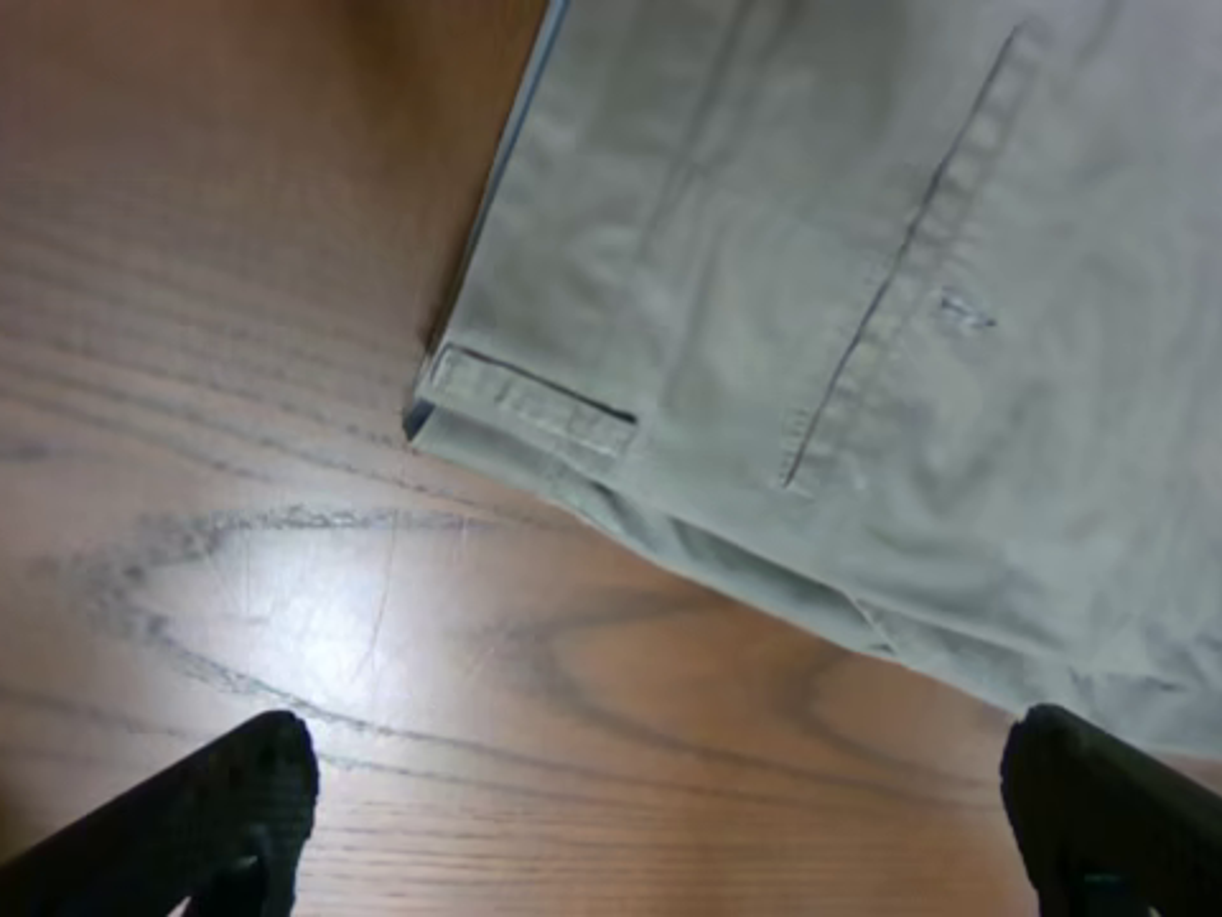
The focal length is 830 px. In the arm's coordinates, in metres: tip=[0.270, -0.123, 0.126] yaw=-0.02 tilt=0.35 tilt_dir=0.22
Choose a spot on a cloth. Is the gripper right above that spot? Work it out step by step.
Cloth: pixel (958, 327)
Where the gripper would land: (496, 429)
Offset right in the picture ~ 0.131 m
Offset up in the picture ~ 0.016 m
Picture right, in the arm's axes = (cos(yaw), sin(yaw)) = (cos(-0.02), sin(-0.02)) = (1.000, -0.020)
Picture up, in the arm's axes = (-sin(yaw), cos(yaw)) = (0.020, 1.000)
Move = offset right * picture right + offset up * picture up = 0.131 * (1.000, -0.020) + 0.016 * (0.020, 1.000) = (0.131, 0.013) m
New position = tip + move = (0.270, -0.123) + (0.131, 0.013) = (0.401, -0.110) m
Length of the move = sqrt(0.131**2 + 0.013**2) = 0.132 m
Lined up (within 0.02 m)? 0.132 >= 0.02, so no
